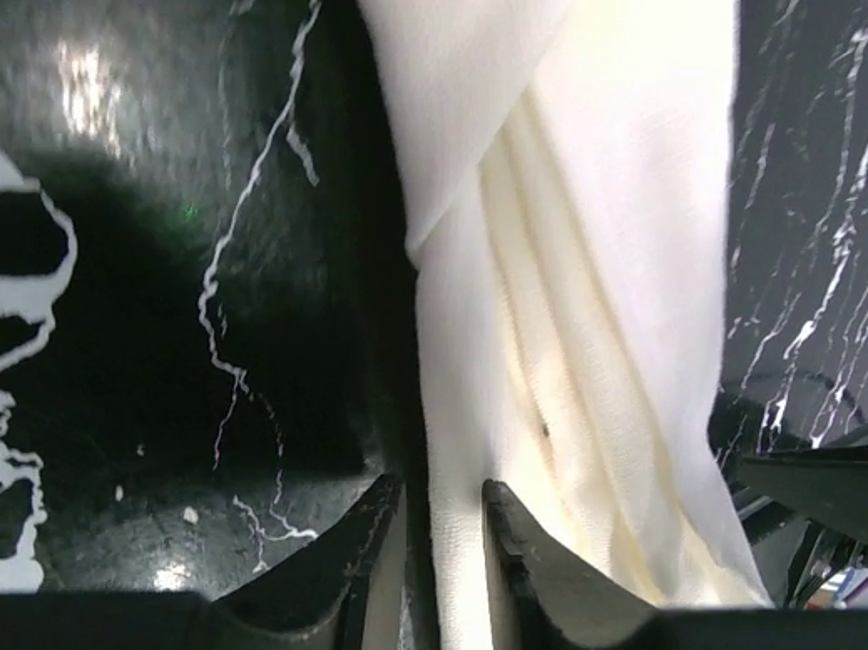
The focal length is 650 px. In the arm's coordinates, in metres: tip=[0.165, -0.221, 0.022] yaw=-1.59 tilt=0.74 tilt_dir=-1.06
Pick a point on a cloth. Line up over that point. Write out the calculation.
Cloth: at (559, 126)
Going straight down, the gripper lands at: (424, 473)
Gap right in the image ≈ 0.034 m
Gap up in the image ≈ 0.075 m
Image right, in the arm's axes = (cos(yaw), sin(yaw)) = (cos(-1.59), sin(-1.59)) = (-0.019, -1.000)
Image up, in the arm's axes = (-sin(yaw), cos(yaw)) = (1.000, -0.019)
Move = gap right × image right + gap up × image up = 0.034 × (-0.019, -1.000) + 0.075 × (1.000, -0.019) = (0.074, -0.035) m
Goal = tip + move = (0.165, -0.221) + (0.074, -0.035) = (0.239, -0.256) m
Length of the move = √(0.074² + (-0.035)²) = 0.082 m
Lined up before the move (within 0.02 m)? 0.082 ≥ 0.02, so no
